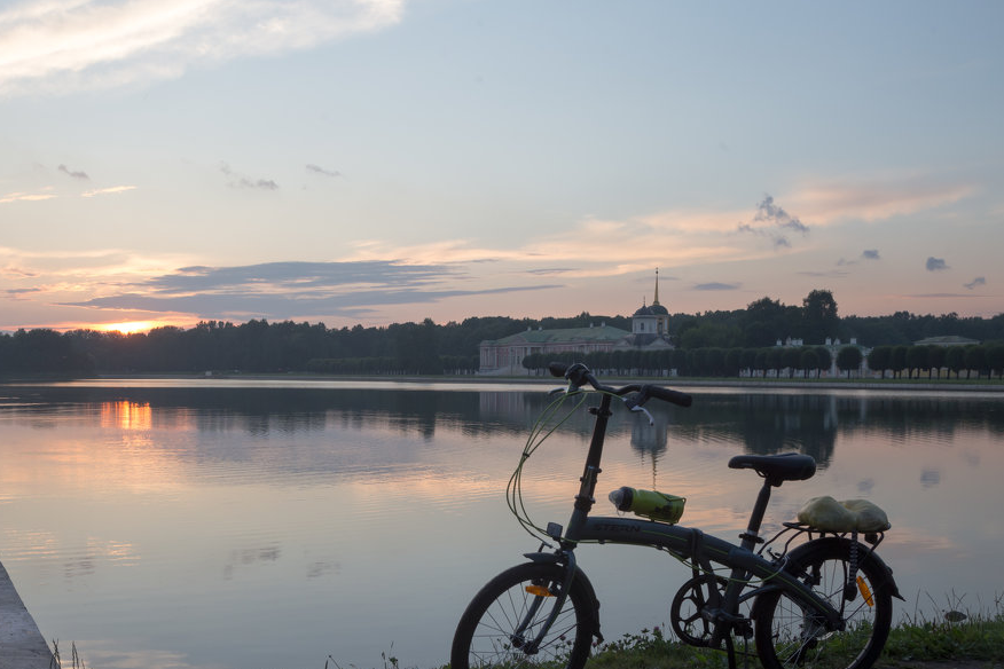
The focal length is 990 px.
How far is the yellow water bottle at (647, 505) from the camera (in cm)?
522.3
